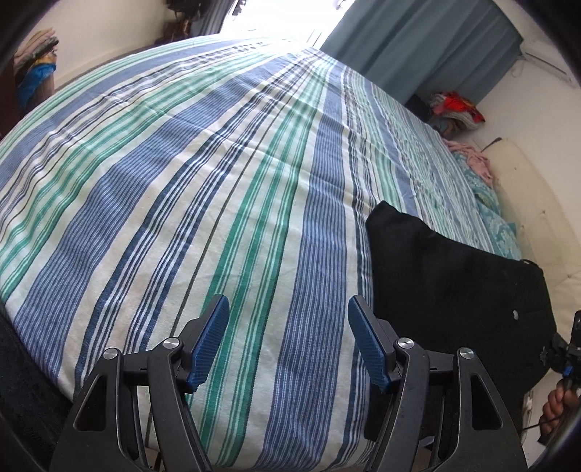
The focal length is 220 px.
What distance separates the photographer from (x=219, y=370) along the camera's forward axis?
127mm

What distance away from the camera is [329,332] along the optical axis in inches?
6.92

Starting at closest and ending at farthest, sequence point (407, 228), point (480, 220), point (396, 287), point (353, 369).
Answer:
point (353, 369) < point (396, 287) < point (407, 228) < point (480, 220)

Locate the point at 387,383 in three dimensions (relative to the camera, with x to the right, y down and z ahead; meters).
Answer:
(0.034, 0.049, 0.060)

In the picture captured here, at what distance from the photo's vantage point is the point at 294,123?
356 mm

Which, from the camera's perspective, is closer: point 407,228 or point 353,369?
point 353,369

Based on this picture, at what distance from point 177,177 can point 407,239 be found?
0.26m

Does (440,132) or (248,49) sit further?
(440,132)

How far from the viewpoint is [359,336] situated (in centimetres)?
9.5

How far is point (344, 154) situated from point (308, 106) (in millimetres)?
152

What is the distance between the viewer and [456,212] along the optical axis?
645mm

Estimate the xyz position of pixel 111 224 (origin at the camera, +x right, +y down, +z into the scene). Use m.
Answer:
(-0.144, -0.013, 0.142)

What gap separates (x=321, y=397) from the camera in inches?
5.63

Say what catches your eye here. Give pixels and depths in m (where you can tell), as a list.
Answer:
- pink cloth [472,156]: 1.105 m
- teal curtain [418,47]
- striped bed sheet [203,182]: 0.206 m

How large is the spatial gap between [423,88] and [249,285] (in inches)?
105.01

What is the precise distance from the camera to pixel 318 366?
15.5 cm

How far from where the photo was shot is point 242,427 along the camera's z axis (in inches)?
4.28

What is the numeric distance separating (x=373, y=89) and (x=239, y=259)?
4.607ft
